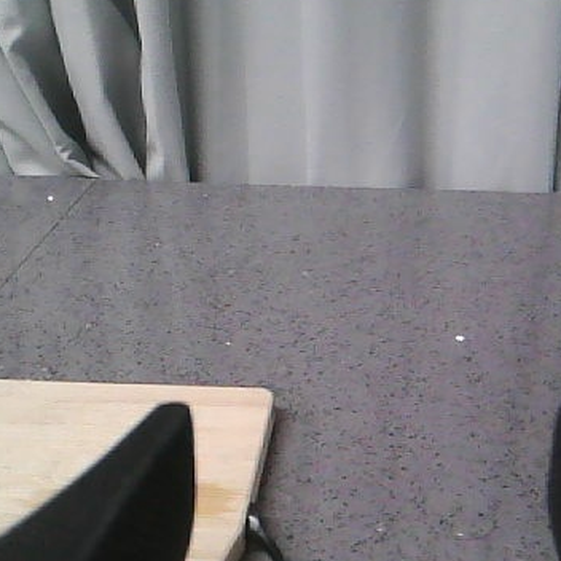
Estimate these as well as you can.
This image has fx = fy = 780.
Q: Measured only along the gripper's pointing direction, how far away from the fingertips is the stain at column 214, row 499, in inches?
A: 8.2
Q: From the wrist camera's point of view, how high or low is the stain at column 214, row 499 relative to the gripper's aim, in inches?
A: 6.9 down
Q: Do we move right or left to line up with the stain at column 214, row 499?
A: left
